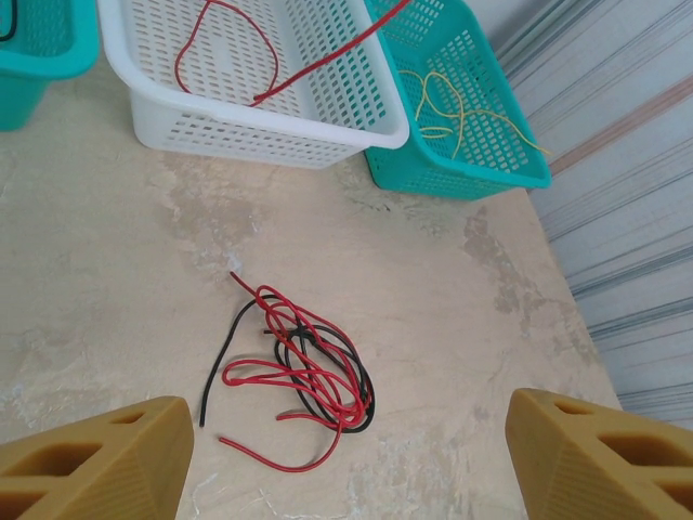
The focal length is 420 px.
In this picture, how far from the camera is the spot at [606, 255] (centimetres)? 71 centimetres
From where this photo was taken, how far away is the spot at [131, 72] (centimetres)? 26 centimetres
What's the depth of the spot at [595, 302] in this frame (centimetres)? 72 centimetres
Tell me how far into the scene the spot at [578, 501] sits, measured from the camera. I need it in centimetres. 7 centimetres
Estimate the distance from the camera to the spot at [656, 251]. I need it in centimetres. 65 centimetres
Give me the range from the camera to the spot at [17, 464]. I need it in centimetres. 7 centimetres
